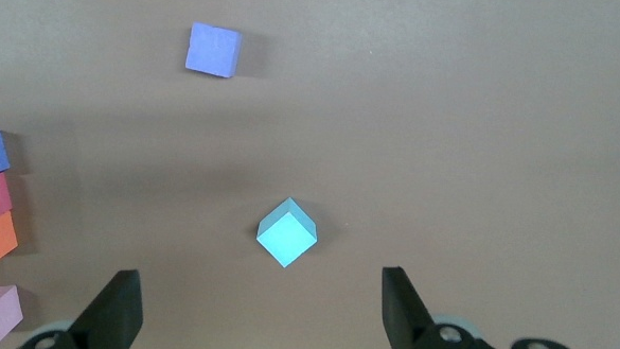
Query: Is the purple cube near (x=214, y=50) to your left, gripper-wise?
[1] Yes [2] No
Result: 1
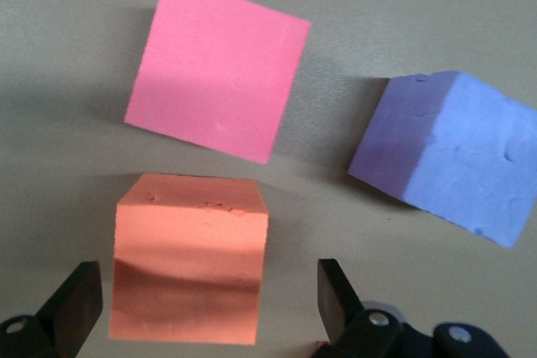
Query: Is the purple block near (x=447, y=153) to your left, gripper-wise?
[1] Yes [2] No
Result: 2
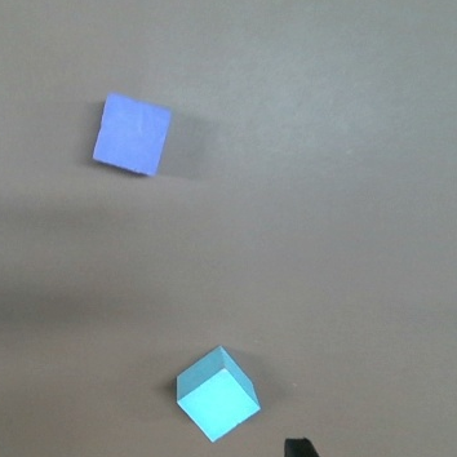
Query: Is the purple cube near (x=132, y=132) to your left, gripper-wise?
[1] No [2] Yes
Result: 2
